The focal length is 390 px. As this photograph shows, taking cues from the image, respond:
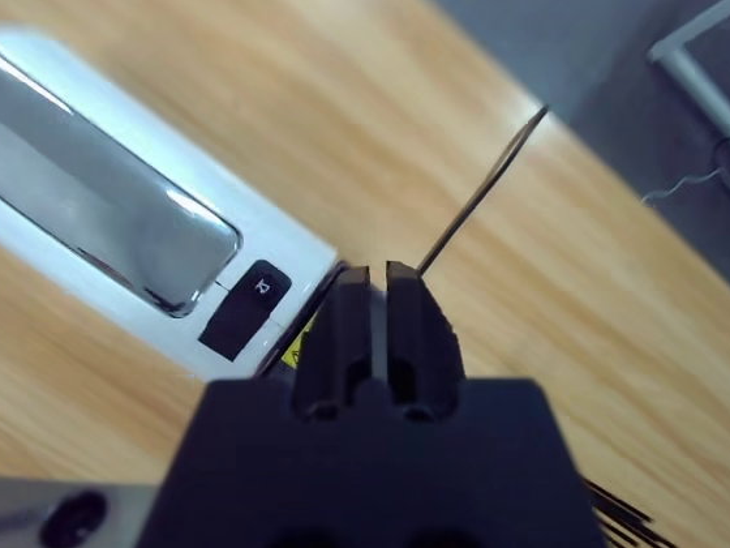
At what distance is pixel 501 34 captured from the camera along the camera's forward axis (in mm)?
1266

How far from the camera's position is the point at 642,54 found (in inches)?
53.47

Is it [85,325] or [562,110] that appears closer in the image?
[85,325]

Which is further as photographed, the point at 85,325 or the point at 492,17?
the point at 492,17

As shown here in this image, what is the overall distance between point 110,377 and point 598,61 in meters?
1.638

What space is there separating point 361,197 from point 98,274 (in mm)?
279

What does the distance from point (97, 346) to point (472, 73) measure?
480mm

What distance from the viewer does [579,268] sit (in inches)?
18.02

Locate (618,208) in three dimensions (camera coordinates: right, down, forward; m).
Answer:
(0.310, -0.081, 0.470)

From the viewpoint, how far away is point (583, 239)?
18.12 inches

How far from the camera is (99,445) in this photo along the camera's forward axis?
35.9 cm

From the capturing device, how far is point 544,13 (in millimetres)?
1299

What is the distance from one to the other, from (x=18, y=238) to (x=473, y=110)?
0.420 metres

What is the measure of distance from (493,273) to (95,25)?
47.0cm

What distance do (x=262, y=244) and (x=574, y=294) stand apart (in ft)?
1.320

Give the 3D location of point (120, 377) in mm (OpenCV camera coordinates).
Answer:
(-231, 98, 366)

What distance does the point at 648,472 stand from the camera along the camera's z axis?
1.522 feet

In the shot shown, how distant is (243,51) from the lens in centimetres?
39.7

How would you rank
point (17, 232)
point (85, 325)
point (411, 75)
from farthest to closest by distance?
point (411, 75) → point (85, 325) → point (17, 232)

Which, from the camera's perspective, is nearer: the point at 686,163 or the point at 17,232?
the point at 17,232

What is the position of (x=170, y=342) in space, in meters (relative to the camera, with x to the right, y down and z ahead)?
(-0.091, 0.032, 0.182)

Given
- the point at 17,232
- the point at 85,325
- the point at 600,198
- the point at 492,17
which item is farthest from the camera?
the point at 492,17

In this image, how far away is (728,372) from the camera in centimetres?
49.1
